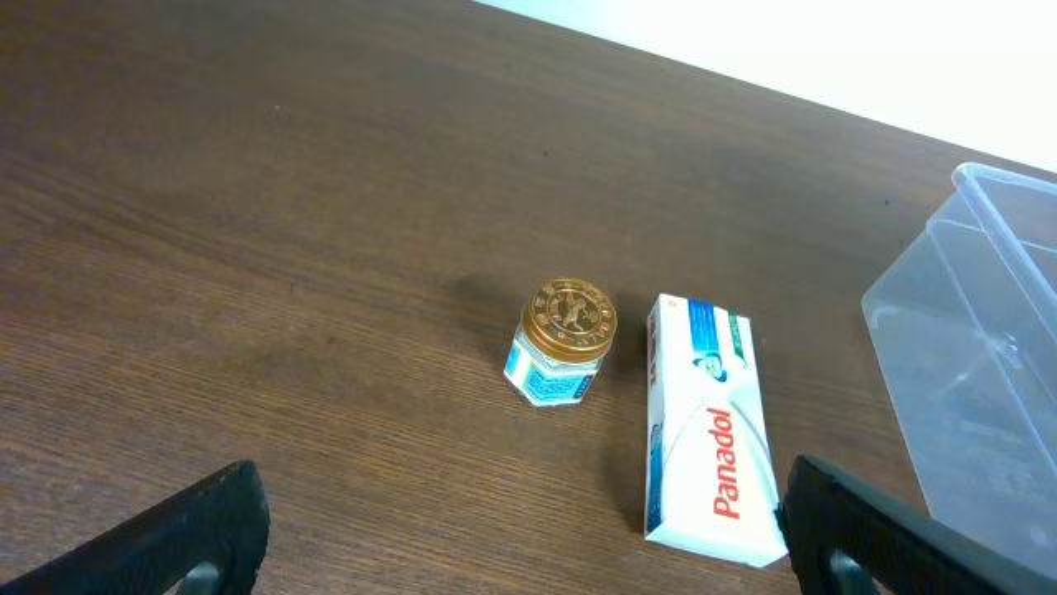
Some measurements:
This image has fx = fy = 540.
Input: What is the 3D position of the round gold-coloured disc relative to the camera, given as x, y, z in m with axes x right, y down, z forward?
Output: [0.017, 0.006, 0.225]
